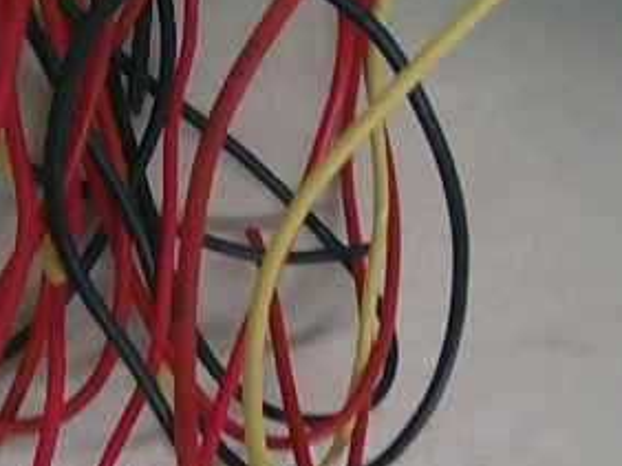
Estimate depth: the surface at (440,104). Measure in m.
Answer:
0.240 m
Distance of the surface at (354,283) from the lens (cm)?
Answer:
22.1 cm
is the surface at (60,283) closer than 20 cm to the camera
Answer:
yes
